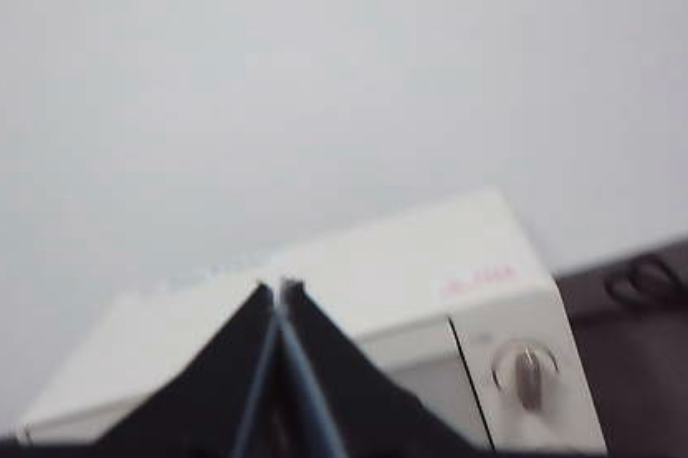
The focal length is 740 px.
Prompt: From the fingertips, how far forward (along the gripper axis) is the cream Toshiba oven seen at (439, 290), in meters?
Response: 0.294 meters along the approach axis.

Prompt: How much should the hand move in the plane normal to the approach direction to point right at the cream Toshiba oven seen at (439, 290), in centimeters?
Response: Move the gripper 9.9 centimeters to the right and 17.8 centimeters down.

